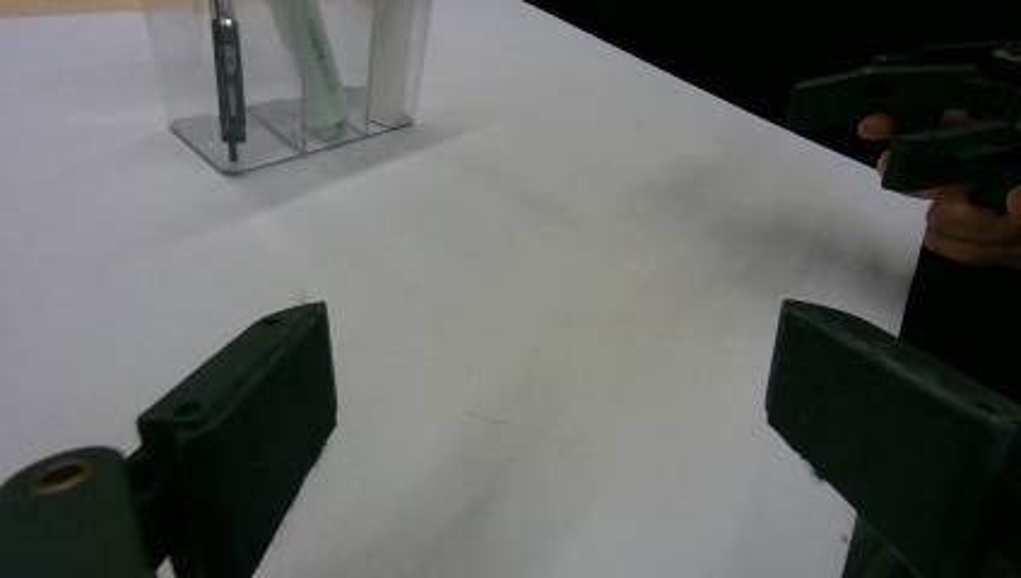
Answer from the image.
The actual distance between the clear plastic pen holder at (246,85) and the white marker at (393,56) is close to 87 mm.
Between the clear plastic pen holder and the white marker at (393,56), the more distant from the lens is the white marker.
